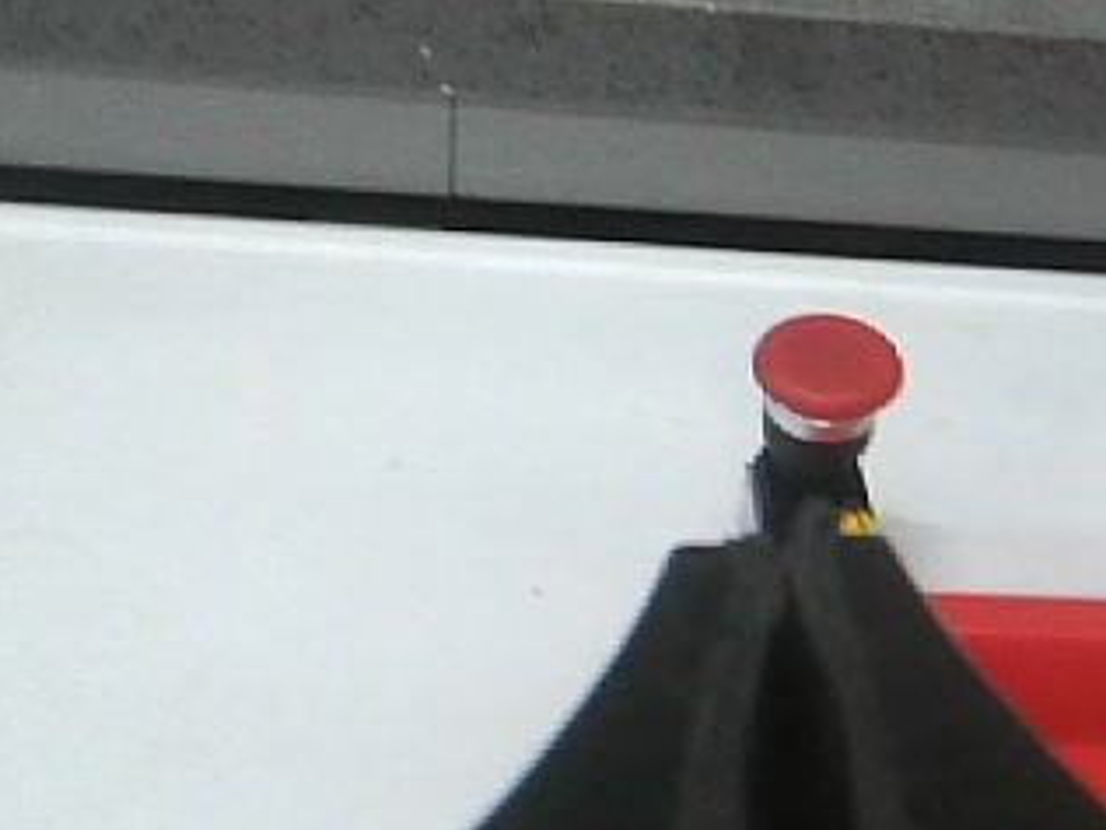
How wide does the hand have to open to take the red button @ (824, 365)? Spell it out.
Four centimetres.

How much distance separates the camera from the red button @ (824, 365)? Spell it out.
Forty-three centimetres.

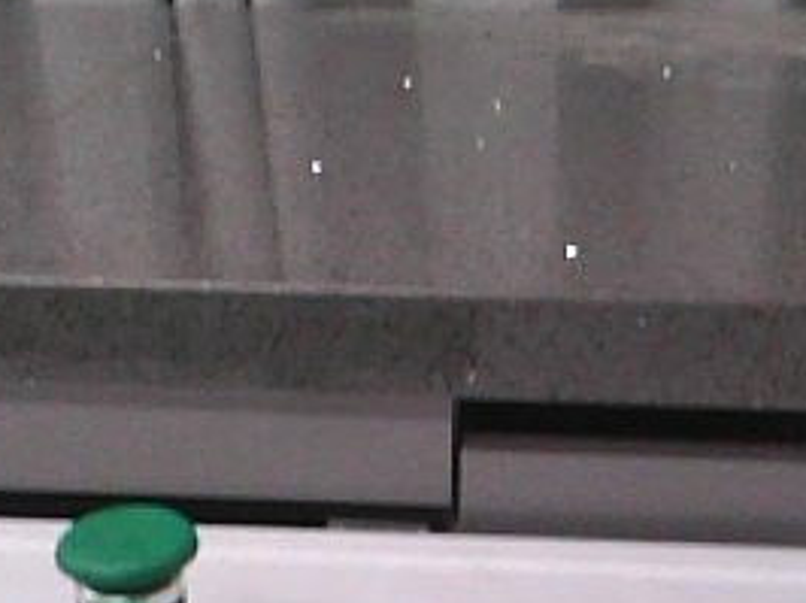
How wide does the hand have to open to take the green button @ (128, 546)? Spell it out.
Four centimetres.

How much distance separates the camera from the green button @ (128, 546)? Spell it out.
Forty centimetres.

